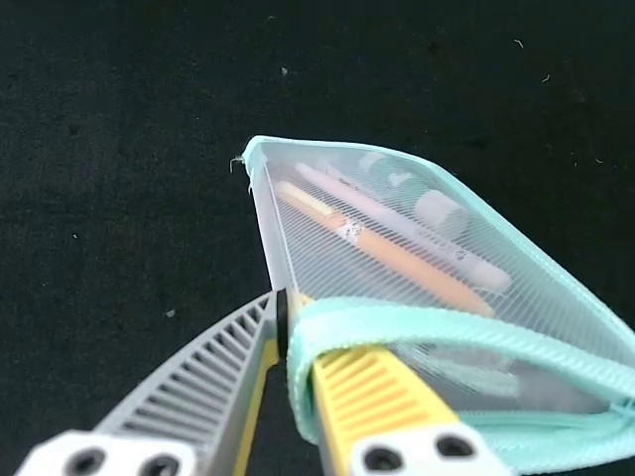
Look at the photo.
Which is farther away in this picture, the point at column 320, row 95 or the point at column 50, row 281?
the point at column 320, row 95

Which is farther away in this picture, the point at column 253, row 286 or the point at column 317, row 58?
the point at column 317, row 58

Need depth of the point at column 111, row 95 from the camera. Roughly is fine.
32 cm

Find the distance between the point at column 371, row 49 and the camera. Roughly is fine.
35 cm

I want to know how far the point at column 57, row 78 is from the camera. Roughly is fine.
32 cm

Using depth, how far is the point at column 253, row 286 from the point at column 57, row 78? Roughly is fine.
20 cm

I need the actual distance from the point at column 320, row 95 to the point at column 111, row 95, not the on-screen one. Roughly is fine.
15 cm

